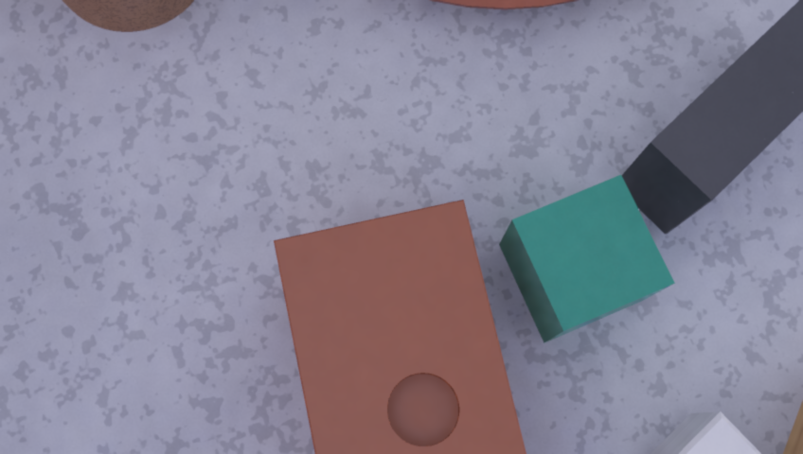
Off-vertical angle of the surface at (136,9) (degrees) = 4
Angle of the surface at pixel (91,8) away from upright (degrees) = 4
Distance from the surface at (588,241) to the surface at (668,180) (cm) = 3.5
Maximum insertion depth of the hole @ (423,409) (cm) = 0.5
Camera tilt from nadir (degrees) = 13
